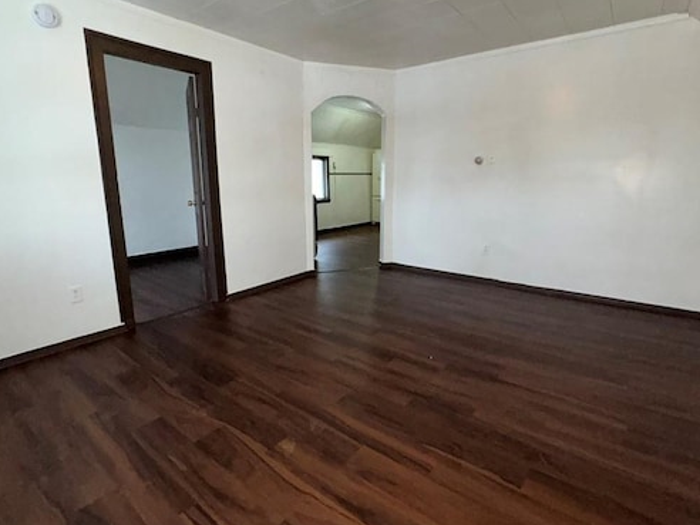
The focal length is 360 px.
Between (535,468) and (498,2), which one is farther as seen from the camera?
(498,2)

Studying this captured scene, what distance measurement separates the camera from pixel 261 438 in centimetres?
183

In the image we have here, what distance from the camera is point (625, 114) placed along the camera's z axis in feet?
10.3

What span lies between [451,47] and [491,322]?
2777 millimetres

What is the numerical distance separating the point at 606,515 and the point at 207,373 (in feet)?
7.12

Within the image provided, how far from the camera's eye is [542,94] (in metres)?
3.53

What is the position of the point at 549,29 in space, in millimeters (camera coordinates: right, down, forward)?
(1802, -2105, 3113)

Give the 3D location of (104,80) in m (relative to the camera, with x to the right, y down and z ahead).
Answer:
(-1.81, -1.36, 2.67)

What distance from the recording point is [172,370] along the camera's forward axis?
8.09 feet

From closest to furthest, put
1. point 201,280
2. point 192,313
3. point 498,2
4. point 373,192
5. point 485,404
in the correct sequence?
point 485,404 → point 498,2 → point 192,313 → point 201,280 → point 373,192

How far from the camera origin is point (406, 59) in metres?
3.99

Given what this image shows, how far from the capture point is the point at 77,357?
104 inches

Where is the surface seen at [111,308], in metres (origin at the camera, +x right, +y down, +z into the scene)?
(-1.88, 0.35, 2.95)

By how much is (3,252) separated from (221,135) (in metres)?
1.86

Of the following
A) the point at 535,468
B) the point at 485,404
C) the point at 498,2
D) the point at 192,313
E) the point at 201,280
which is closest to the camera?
the point at 535,468

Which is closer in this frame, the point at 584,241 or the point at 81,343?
the point at 81,343

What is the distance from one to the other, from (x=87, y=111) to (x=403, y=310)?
2.98 m

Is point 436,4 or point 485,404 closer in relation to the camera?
point 485,404

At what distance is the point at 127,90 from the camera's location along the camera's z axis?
165 inches

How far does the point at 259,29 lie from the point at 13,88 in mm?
1871

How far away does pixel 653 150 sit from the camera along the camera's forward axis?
3069mm

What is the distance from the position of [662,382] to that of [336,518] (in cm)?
216

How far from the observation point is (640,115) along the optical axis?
121 inches
